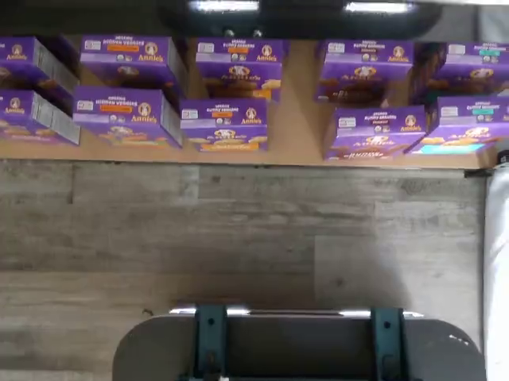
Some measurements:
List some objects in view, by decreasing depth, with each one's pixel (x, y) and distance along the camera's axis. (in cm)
- brown shelf: [297, 124]; 94.0 cm
- purple snack box: [351, 71]; 78.4 cm
- purple snack box: [228, 67]; 77.9 cm
- purple snack box: [25, 62]; 77.1 cm
- purple snack box: [25, 115]; 76.3 cm
- purple snack box: [133, 61]; 75.3 cm
- purple snack box: [120, 117]; 75.1 cm
- purple snack box: [238, 125]; 74.8 cm
- purple snack box: [466, 125]; 73.9 cm
- purple snack box: [378, 132]; 73.9 cm
- purple snack box: [471, 68]; 72.5 cm

